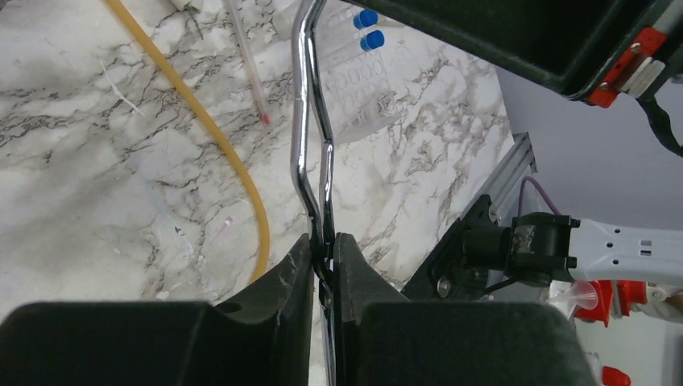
1. Which is nearest the camera out of pixel 232,215 and pixel 20,92?
A. pixel 232,215 B. pixel 20,92
B
2. Which object has the greater depth, pixel 517,168 or pixel 502,248?
A. pixel 517,168 B. pixel 502,248
A
3. Is pixel 649,19 more distant from the camera than 3 cm?
A. No B. Yes
B
4. What's the depth of pixel 565,220 in this frame?
A. 12.2 cm B. 22.3 cm C. 41.0 cm D. 75.3 cm
C
